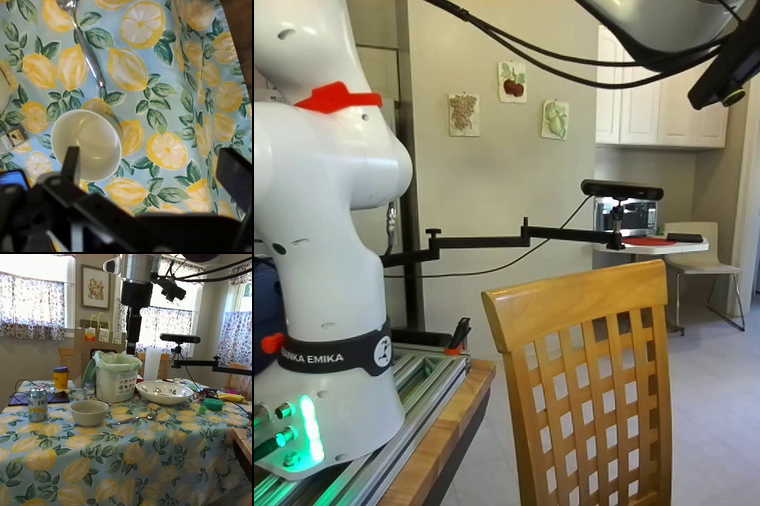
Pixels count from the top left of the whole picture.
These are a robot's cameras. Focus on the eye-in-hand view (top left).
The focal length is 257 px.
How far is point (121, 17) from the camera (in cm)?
43.8
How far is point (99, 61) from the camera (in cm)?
48.0
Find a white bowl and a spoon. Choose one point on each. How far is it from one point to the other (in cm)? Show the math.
White bowl: pixel (90, 143), depth ~ 53.1 cm
Spoon: pixel (87, 52), depth ~ 47.7 cm
Difference across the image ~ 17.2 cm
Depth difference = 53.1 - 47.7 = 5.4 cm
Distance = sqrt(difference across the image**2 + depth difference**2) = sqrt(17.2**2 + 5.4**2) = 18.0 cm
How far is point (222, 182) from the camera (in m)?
0.156
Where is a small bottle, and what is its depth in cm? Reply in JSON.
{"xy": [7, 141], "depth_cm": 55.0}
